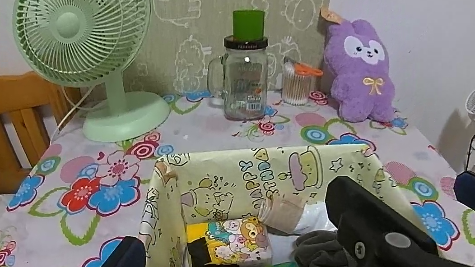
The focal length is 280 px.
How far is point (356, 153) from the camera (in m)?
0.251
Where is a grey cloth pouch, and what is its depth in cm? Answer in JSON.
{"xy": [322, 259], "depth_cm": 21.5}
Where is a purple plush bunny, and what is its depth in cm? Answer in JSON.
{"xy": [362, 71], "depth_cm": 46.6}
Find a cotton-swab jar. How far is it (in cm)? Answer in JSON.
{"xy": [297, 85], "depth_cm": 51.6}
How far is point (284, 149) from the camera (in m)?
0.240
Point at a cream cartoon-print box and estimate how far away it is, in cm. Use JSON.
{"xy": [218, 171], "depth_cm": 23.5}
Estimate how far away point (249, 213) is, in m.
0.266
